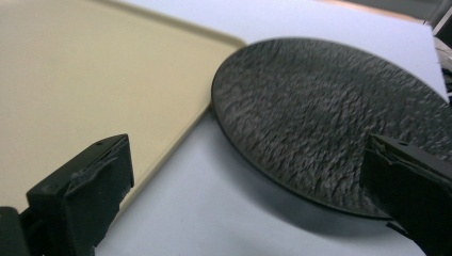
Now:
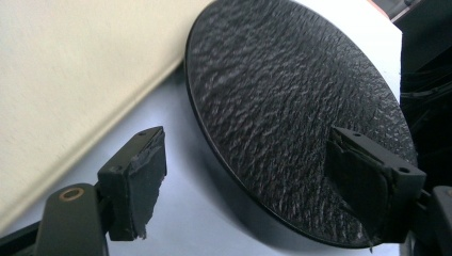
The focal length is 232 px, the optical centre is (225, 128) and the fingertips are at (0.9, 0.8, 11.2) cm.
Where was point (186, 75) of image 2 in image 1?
[214, 109]
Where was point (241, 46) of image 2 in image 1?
[256, 81]
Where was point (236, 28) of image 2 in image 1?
[250, 69]
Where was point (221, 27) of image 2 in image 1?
[237, 72]
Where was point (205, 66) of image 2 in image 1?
[229, 100]
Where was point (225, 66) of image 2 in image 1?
[245, 98]
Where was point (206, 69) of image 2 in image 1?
[230, 102]
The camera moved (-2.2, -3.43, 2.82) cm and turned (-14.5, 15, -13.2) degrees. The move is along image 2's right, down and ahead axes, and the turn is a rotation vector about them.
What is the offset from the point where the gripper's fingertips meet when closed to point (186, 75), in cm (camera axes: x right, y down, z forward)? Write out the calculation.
Match in image 1: (214, 109)
Lens distortion: small
Corrected for the turn = (214, 109) rotated by (14.5, -15, 13.2) degrees = (161, 35)
Shift in y = 35 − 75 = -40 px
Pixels from centre = 35 − 128 = -93 px
Depth = (focal length × move down − pixels from centre × move ahead) / shift = (232 × (-3.43) − (-93) × 2.82) / (-40) = (-795.76 − (-262.26)) / (-40) = -533.5 / (-40) = 13.3 cm
Right of the camera = (x − centre x) × depth / focal length = (186 − 225) × 13.3 / 232 = -2.2 cm
Down from the camera = (y − centre y) × depth / focal length = (75 − 128) × 13.3 / 232 = -3.0 cm
From the fingertips = (right, down, depth) − fingertips = (-2.2, -3.0, 13.3) − (0.9, 0.8, 11.2) = (-3.1, -3.8, 2.1) cm
Between the fingers? no
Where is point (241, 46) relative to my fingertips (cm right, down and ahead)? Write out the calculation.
Match in image 1: (256, 81)
Lens distortion: small
Corrected for the turn = (256, 81) rotated by (14.5, -15, 13.2) degrees = (213, 18)
Shift in x = 213 − 241 = -28 px
Pixels from centre = 213 − 225 = -12 px
Depth = (focal length × move right − pixels from centre × move ahead) / shift = (232 × (-2.2) − (-12) × 2.82) / (-28) = (-510.4 − (-33.84)) / (-28) = -476.56 / (-28) = 17.0 cm
Right of the camera = (x − centre x) × depth / focal length = (241 − 225) × 17.0 / 232 = 1.2 cm
Down from the camera = (y − centre y) × depth / focal length = (46 − 128) × 17.0 / 232 = -6.0 cm
From the fingertips = (right, down, depth) − fingertips = (1.2, -6.0, 17.0) − (0.9, 0.8, 11.2) = (0.3, -6.8, 5.8) cm
Between the fingers? no
